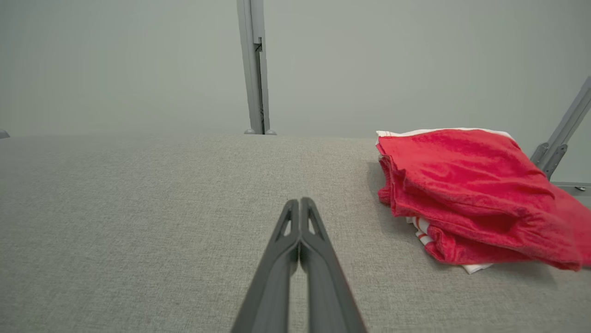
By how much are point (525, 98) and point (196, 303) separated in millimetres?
946

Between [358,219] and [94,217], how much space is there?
0.264 metres

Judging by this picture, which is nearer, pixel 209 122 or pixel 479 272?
pixel 479 272

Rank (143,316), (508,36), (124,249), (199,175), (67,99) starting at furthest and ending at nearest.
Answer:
(67,99) > (508,36) > (199,175) > (124,249) > (143,316)

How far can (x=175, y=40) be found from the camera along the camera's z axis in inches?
24.59

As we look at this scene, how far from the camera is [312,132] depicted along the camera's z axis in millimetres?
754

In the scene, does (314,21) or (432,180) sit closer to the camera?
(432,180)

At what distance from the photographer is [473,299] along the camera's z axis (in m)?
0.164

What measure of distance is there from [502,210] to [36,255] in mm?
384

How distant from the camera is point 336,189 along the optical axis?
0.271 m

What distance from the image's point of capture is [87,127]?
77.7cm

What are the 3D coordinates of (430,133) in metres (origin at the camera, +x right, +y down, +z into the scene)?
(0.163, -0.038, 0.275)

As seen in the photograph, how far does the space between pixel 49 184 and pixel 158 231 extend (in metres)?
0.196

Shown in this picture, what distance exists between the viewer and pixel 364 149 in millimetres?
371

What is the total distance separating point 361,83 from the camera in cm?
66.2

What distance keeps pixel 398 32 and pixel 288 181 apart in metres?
0.548

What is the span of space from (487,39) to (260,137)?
65.3 centimetres

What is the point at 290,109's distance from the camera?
717 mm

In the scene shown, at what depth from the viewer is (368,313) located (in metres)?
0.156

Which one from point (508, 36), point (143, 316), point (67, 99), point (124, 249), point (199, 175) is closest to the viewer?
point (143, 316)

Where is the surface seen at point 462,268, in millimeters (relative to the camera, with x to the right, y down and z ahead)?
(139, 85, 187)

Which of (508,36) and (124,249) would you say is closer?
(124,249)

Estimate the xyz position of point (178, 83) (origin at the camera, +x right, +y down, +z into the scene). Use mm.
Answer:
(-347, -245, 688)
